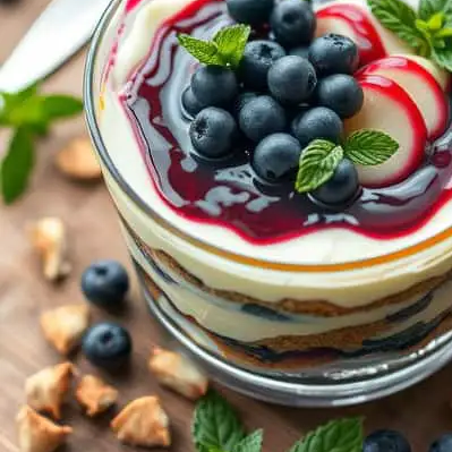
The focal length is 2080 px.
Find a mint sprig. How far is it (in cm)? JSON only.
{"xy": [219, 47], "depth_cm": 70.2}
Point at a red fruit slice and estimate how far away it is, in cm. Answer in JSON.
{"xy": [393, 125], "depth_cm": 70.6}
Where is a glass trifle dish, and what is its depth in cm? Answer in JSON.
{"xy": [316, 146], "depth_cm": 68.4}
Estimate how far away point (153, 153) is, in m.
0.714
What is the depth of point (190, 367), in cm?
77.5
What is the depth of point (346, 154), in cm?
69.8
